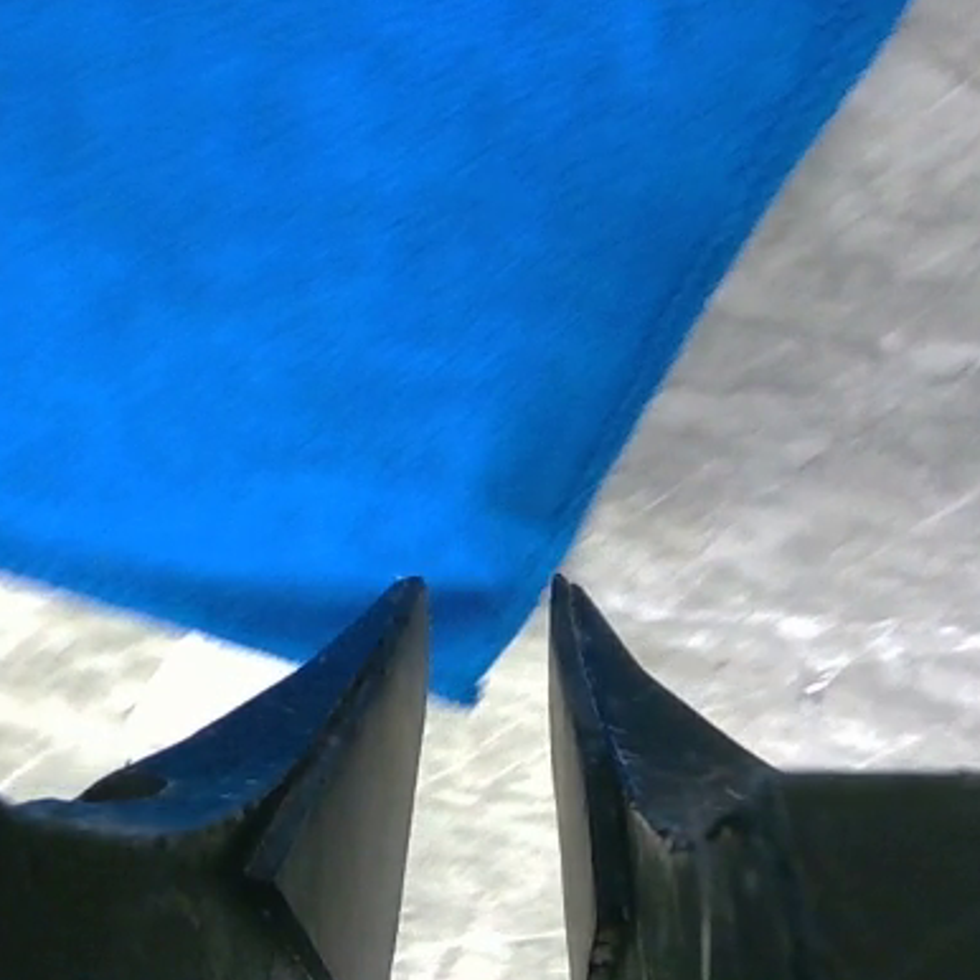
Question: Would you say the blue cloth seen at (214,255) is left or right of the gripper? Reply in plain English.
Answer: Aligning the TCP with the blue cloth seen at (214,255) requires a shift to the left.

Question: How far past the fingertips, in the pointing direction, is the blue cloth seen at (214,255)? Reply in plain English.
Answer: In the gripper's forward direction, the gap from the tips to the blue cloth seen at (214,255) measures 3.1 centimeters.

